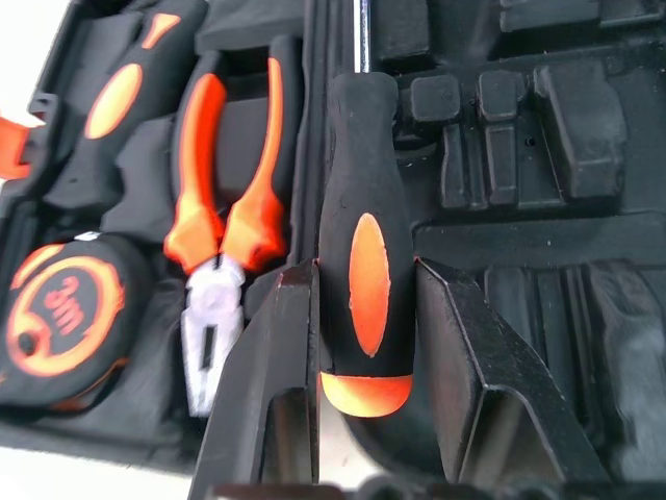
the screwdriver depth = 8.5 cm.
object width the screwdriver = 2.0 cm.
length estimate for the screwdriver = 8.0 cm.
